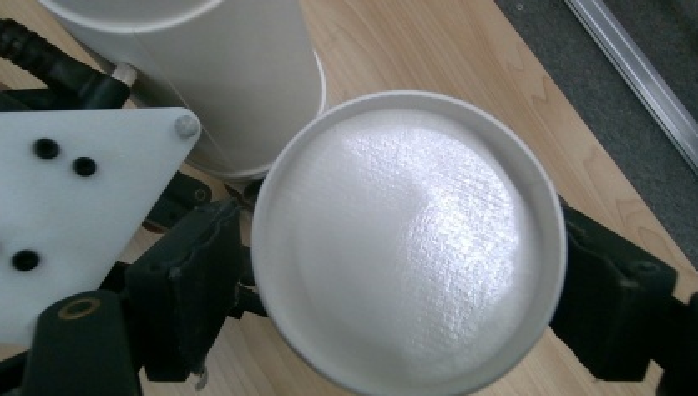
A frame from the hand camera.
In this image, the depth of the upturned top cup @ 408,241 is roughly 7 cm.
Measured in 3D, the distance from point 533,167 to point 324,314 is 5 cm.
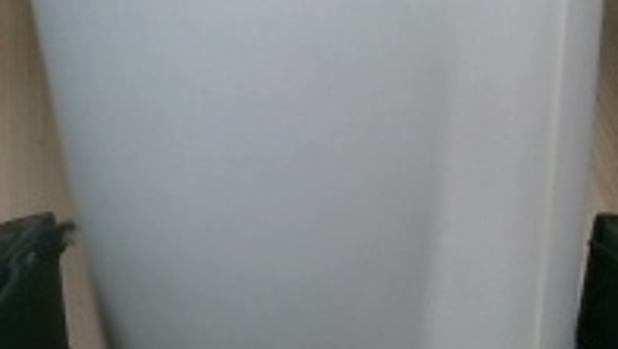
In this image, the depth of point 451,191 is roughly 6 cm.
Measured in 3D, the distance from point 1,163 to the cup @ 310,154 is 20 cm.
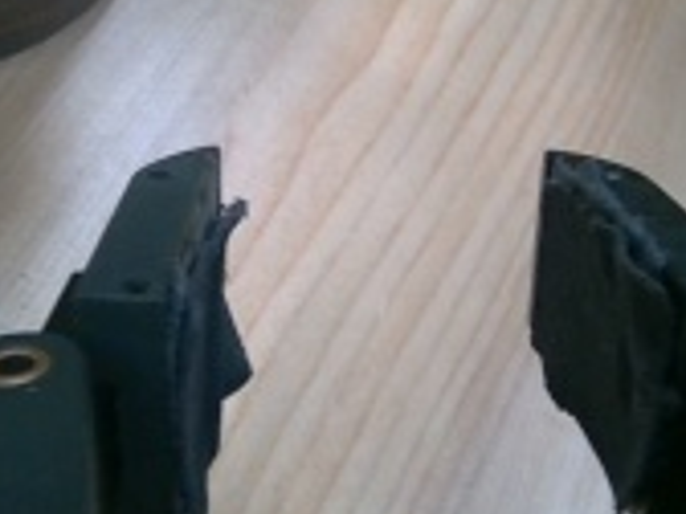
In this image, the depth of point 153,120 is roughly 20 cm.
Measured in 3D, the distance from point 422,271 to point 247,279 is 4 cm.
